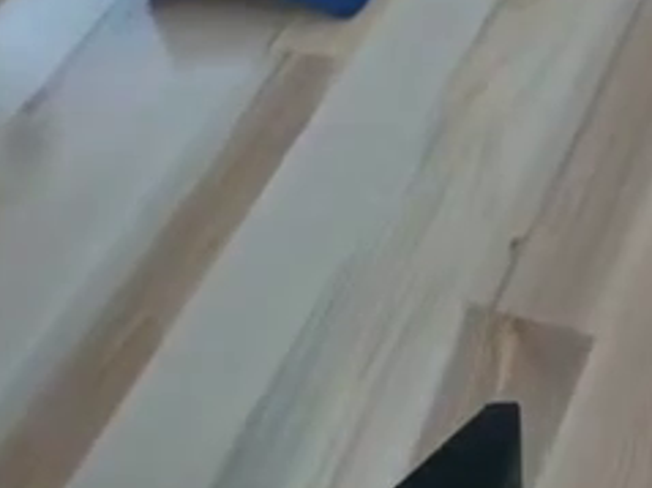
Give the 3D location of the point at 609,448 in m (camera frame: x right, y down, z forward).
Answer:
(0.073, 0.053, 0.217)

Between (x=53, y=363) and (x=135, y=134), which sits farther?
(x=135, y=134)

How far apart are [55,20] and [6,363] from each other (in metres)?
0.18

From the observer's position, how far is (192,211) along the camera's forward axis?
1.067ft

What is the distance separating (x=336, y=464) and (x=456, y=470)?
0.17m

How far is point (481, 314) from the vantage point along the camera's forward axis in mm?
256

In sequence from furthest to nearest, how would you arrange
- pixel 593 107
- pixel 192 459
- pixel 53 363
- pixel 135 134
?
pixel 135 134 > pixel 53 363 > pixel 593 107 > pixel 192 459

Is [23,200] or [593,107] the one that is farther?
[23,200]

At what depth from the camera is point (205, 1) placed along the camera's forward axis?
396mm

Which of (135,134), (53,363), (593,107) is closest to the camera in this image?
(593,107)

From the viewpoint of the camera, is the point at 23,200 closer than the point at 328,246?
No

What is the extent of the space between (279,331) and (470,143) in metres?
0.09

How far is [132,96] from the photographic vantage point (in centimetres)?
37.5

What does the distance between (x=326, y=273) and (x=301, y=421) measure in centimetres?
5.0

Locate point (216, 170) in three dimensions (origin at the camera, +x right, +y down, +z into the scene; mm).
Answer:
(-37, -26, 333)

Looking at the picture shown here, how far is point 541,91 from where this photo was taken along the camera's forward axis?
0.979ft

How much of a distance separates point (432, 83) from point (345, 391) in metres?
0.12

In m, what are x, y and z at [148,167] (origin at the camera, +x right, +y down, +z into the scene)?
(-0.062, -0.028, 0.347)

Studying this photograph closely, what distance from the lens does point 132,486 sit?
0.877ft

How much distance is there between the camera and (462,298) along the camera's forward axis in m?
0.26

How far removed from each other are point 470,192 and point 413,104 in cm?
4.8

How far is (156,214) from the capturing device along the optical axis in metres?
0.33

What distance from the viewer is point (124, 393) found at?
0.29 metres
